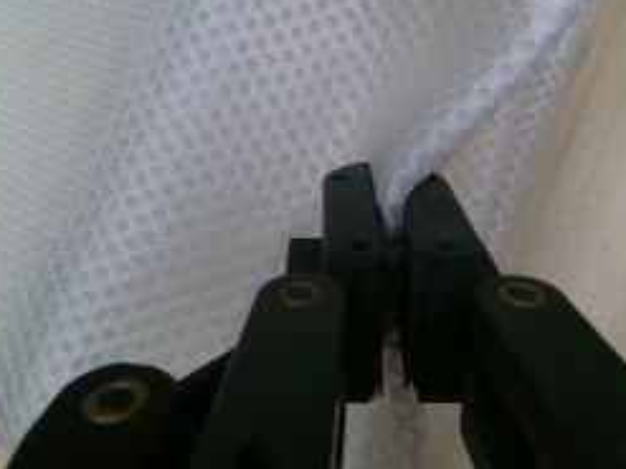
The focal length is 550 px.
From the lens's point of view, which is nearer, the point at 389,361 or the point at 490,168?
the point at 389,361

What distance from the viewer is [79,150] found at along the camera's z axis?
150 mm

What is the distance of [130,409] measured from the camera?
0.199 feet

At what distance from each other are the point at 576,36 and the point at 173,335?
0.129 m

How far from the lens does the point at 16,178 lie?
154 mm

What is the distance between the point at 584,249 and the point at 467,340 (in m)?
0.071

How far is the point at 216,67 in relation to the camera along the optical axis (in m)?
0.132

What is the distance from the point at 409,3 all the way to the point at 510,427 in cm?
8.8

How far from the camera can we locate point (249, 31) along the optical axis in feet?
0.430

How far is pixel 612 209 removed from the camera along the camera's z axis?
13.6 cm

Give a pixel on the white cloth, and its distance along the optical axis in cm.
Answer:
(120, 97), 14.9 cm

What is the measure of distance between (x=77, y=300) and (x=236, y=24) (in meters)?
0.076

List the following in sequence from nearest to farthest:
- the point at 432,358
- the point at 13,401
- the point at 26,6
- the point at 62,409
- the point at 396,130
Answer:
the point at 62,409 < the point at 432,358 < the point at 396,130 < the point at 13,401 < the point at 26,6

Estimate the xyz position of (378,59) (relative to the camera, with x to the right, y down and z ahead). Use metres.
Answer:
(0.015, -0.039, 0.121)

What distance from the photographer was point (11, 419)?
0.431 feet

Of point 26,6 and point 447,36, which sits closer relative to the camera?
point 447,36

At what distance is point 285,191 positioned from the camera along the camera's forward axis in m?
0.130

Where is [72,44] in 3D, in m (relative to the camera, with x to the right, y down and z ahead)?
(-0.070, -0.055, 0.161)
